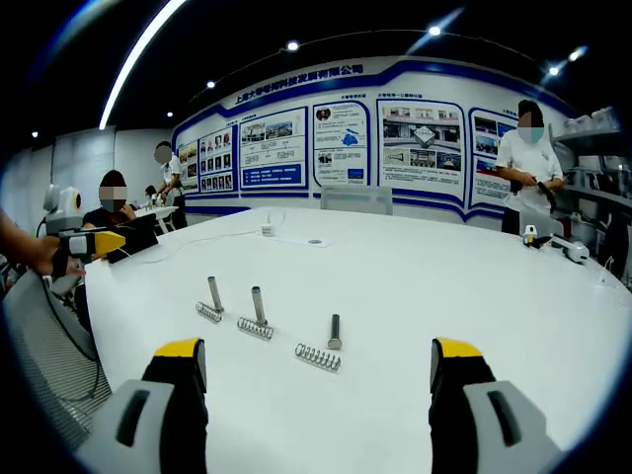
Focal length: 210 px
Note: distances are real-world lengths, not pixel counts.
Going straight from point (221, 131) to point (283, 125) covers 1.3 m.
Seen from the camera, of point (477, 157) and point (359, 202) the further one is point (477, 157).
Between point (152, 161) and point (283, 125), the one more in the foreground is point (283, 125).
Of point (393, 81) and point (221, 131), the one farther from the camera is point (221, 131).
